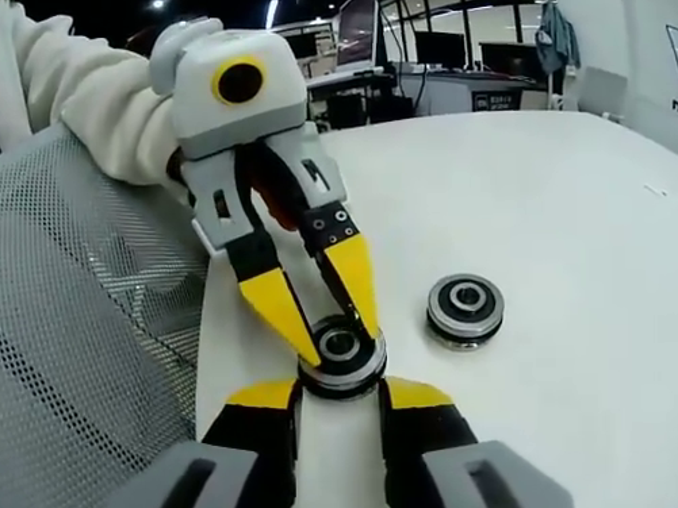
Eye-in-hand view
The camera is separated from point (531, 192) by 25.2cm.
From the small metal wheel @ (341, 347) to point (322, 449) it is 4.9cm.
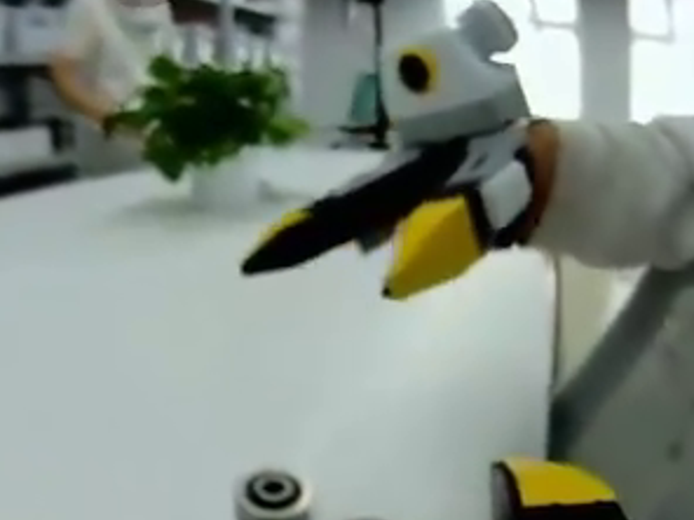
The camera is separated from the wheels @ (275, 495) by 24.8cm.
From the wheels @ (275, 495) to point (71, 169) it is 297.5cm.
